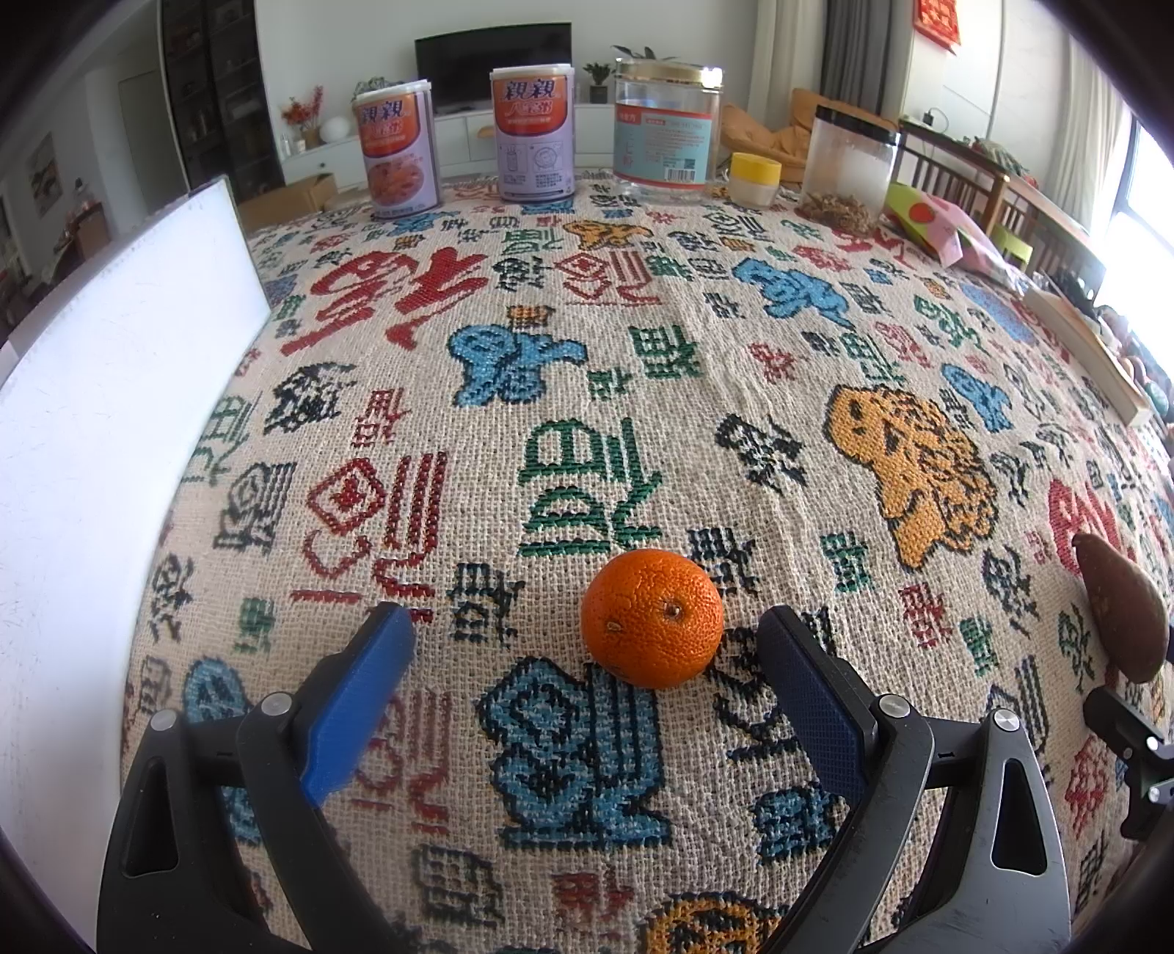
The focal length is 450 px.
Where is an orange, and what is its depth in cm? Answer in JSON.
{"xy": [650, 614], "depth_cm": 9.2}
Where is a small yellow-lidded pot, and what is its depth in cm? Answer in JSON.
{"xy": [752, 173], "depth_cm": 29.9}
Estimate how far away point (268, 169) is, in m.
1.767
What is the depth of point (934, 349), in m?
0.201
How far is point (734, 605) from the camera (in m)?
0.117
